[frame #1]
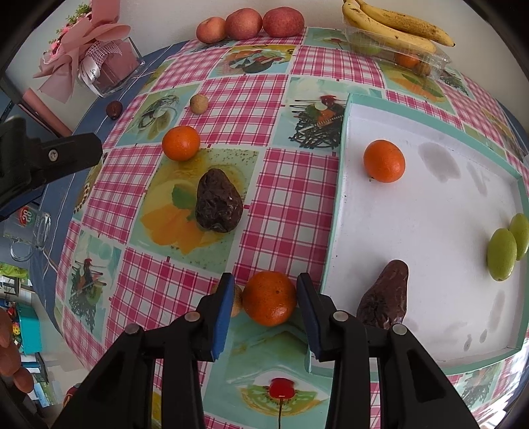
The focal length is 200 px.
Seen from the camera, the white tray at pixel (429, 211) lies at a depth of 13.4 centimeters.
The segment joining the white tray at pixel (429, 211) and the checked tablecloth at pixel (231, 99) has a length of 24.6 centimeters.
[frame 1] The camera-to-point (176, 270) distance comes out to 16.1 centimeters.
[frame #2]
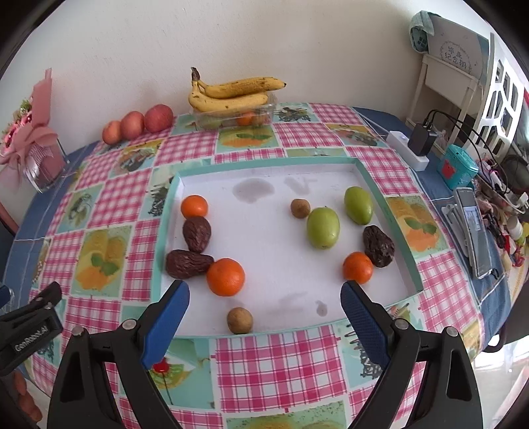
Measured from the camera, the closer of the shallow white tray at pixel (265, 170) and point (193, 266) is point (193, 266).
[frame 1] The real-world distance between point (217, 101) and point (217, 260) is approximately 19.2 centimeters.
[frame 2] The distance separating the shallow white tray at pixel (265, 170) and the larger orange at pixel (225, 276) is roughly 18.2 centimeters.
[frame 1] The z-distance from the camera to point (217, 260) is 15.7 centimeters.
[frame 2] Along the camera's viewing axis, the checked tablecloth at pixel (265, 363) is 16.5 centimeters out.
